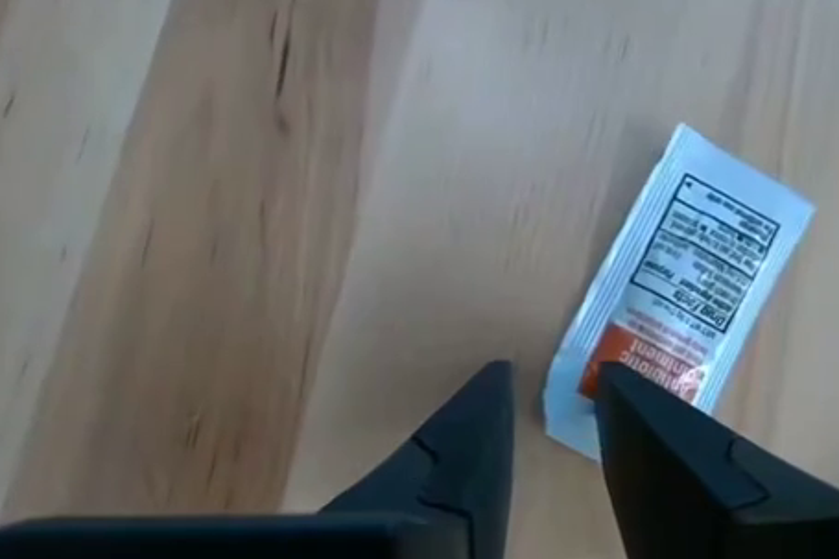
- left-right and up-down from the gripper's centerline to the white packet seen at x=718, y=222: 1.2in to the right / 1.0in up.
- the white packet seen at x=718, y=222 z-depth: 4.6in.
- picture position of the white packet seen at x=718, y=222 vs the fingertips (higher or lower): Higher.
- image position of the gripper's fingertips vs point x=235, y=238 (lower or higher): Lower.
